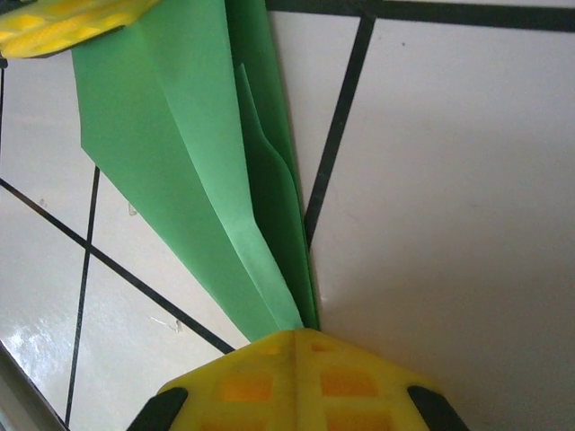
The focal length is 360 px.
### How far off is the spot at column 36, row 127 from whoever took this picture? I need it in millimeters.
171mm

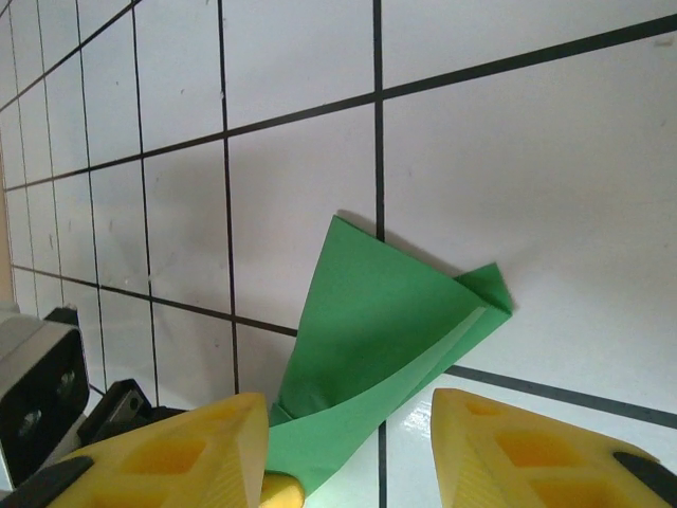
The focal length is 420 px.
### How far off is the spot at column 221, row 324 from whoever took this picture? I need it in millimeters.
241mm

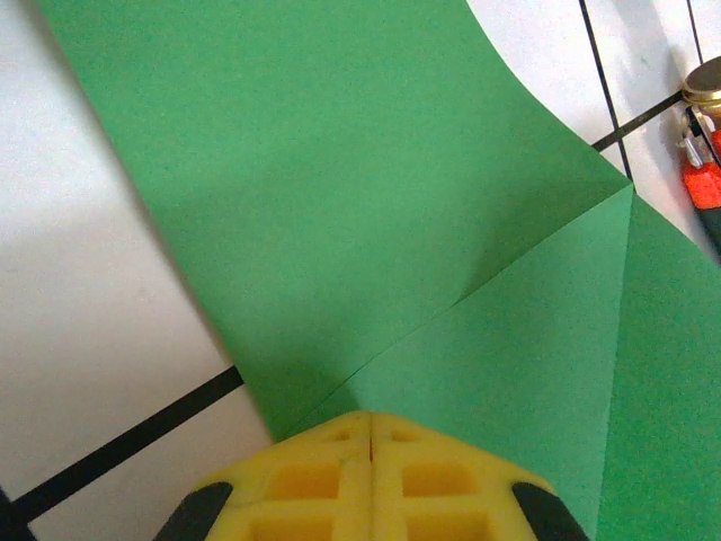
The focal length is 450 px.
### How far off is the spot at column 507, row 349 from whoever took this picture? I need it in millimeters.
123mm

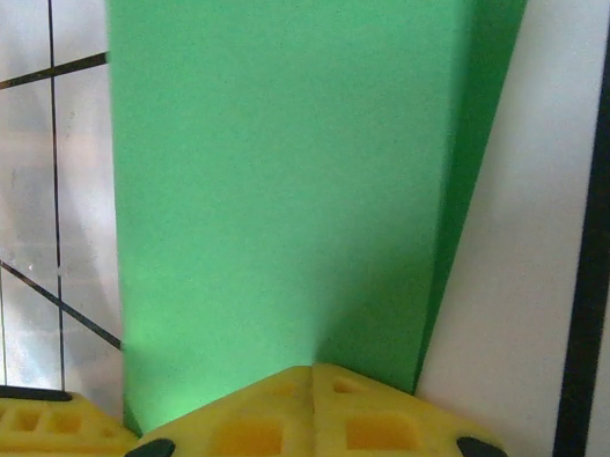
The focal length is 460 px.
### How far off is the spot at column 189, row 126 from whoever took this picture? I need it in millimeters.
118mm

